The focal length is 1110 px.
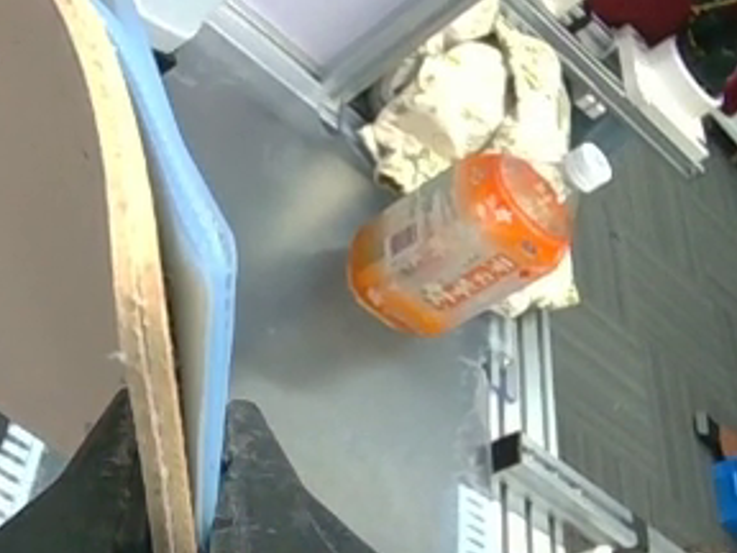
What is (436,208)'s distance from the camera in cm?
81.8

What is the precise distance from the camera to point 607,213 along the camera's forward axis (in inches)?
144.34

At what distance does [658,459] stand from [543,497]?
230.5 cm

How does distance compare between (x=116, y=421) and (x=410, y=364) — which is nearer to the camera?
(x=116, y=421)

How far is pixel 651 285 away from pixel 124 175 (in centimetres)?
365.7

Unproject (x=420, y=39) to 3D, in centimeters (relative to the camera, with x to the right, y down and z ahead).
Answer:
(4.0, -19.7, 93.8)

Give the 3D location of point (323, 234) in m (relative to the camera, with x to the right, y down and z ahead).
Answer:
(-0.038, -0.033, 0.877)

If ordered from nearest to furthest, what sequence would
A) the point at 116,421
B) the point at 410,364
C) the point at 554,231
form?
the point at 116,421 < the point at 554,231 < the point at 410,364

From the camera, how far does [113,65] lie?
4.33 inches

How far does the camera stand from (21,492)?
1.828 ft

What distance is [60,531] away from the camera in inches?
3.52

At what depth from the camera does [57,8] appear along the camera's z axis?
4.41 inches

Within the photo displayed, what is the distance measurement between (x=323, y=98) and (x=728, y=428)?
2.903 m

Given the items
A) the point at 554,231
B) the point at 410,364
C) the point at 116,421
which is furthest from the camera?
the point at 410,364

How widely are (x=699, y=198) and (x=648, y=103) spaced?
3042 mm

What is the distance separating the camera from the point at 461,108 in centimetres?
98.1

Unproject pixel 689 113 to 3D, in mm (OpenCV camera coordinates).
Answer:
(418, -216, 1550)

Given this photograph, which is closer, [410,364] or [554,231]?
[554,231]

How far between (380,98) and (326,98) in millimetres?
56

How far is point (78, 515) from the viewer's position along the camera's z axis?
9.3cm

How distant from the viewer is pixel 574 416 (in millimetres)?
2870
